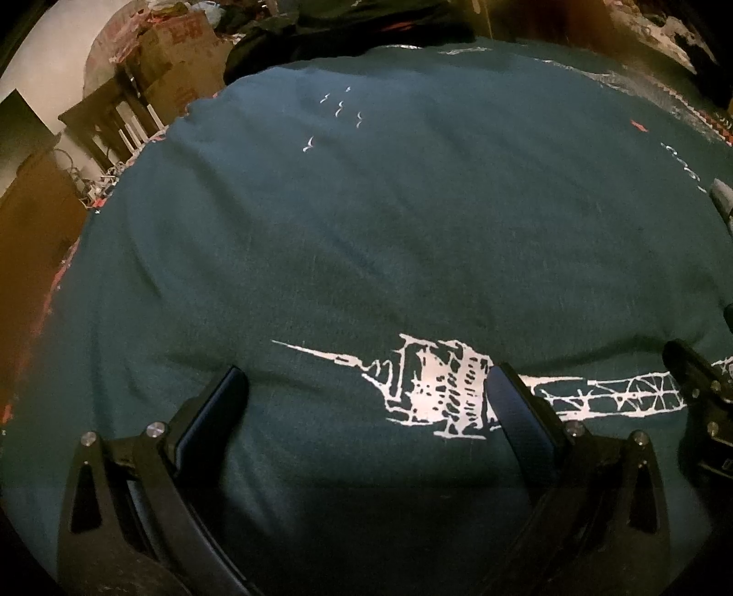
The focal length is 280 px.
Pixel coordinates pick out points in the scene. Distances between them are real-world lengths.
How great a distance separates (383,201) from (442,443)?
10.3cm

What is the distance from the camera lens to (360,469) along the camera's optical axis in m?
0.08

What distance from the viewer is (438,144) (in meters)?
0.14

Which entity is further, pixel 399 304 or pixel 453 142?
pixel 453 142

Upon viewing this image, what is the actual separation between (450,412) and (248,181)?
156 mm

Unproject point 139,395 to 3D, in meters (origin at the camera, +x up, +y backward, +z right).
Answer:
(-0.046, -0.090, -0.100)

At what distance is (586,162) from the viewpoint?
125 millimetres

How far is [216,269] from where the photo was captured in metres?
0.12

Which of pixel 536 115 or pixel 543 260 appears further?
pixel 536 115

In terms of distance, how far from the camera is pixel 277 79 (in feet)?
0.96

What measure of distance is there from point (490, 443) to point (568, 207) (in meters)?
0.12

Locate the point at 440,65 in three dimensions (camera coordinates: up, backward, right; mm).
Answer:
(297, -267, 103)

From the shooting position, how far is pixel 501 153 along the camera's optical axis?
13.5cm

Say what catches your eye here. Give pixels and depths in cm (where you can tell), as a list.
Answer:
- teal cloth (367, 229): 11.6 cm
- wooden chair (110, 127)
- wooden cabinet (27, 239)

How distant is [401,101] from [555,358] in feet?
0.69

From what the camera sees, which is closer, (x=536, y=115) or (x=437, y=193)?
(x=437, y=193)

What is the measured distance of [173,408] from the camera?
8.7 centimetres

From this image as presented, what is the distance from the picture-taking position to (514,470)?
70 millimetres
